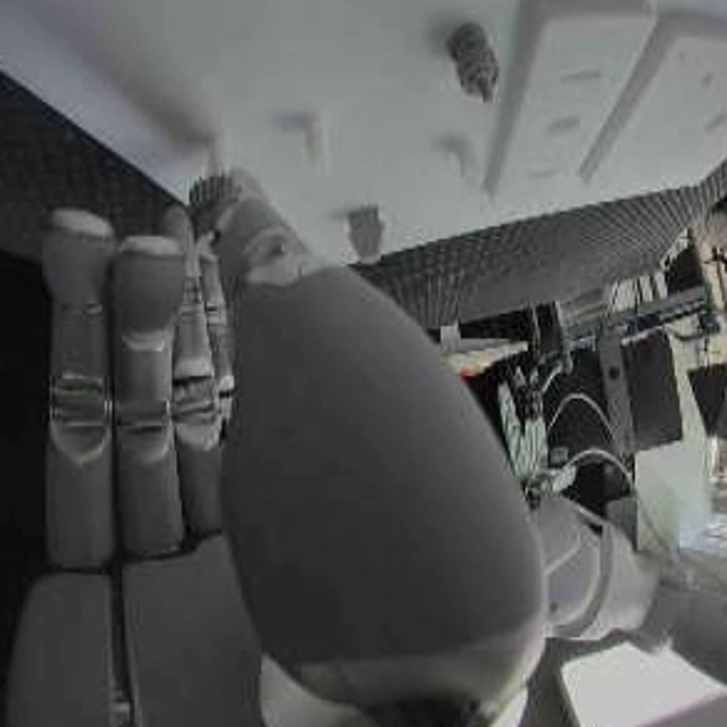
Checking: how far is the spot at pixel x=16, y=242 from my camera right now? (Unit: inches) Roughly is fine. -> That's 5 inches.
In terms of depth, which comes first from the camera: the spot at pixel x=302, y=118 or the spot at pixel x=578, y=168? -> Pretty sure it's the spot at pixel x=302, y=118.
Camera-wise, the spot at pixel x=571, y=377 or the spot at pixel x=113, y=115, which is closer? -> Looks like the spot at pixel x=113, y=115.
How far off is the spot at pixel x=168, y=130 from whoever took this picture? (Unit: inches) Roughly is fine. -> I'd say 4 inches.
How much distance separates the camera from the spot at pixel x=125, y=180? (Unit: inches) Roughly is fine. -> Maybe 5 inches.
